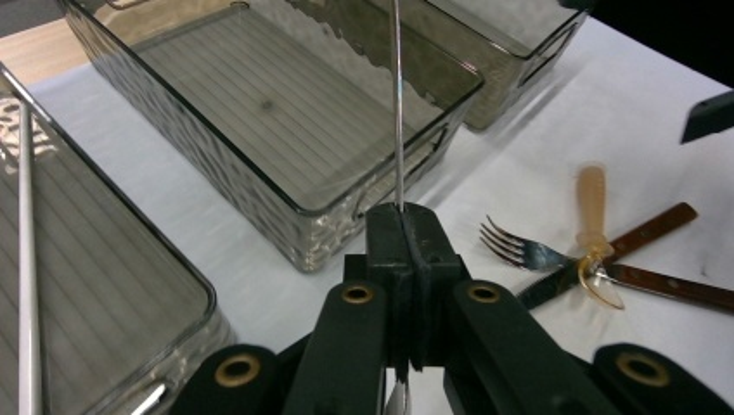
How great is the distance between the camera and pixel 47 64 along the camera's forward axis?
29.4cm

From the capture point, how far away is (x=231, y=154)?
0.186 meters

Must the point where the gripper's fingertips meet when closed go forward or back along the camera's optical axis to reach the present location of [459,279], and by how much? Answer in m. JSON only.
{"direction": "back", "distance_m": 0.036}

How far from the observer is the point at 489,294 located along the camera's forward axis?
71 mm

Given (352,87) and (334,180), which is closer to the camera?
(334,180)

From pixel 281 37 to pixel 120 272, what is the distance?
0.793 ft

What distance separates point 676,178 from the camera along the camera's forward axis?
32.2 centimetres

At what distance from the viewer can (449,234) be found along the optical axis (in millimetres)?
262

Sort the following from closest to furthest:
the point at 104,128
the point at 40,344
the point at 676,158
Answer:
the point at 40,344
the point at 104,128
the point at 676,158

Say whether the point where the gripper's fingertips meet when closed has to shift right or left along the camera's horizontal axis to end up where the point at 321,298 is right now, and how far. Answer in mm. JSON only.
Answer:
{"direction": "left", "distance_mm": 37}

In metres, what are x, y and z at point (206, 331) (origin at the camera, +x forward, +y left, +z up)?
(0.146, 0.062, -0.048)

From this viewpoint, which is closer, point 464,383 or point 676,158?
point 464,383

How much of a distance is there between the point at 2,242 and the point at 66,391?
0.099 meters

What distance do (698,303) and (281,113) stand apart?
1.078 ft

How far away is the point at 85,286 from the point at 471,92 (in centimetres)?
24.9

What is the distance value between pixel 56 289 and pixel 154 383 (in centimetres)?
11.1

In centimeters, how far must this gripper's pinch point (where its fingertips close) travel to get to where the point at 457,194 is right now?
17.9

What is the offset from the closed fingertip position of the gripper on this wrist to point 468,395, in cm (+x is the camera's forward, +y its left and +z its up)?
(-4.7, -0.9, -2.6)

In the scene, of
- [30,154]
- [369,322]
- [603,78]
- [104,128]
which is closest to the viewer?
[369,322]

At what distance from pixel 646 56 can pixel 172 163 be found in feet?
1.627

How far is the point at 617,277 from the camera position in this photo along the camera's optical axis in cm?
25.4

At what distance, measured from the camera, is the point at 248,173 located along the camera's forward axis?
0.186 m

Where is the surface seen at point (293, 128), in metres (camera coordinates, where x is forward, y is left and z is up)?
(0.289, 0.057, 0.061)

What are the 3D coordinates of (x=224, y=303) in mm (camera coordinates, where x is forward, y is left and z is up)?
(217, 83, -55)

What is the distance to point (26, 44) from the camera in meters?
0.303

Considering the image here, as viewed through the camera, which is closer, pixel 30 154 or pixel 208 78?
pixel 30 154

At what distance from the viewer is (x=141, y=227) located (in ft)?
0.752
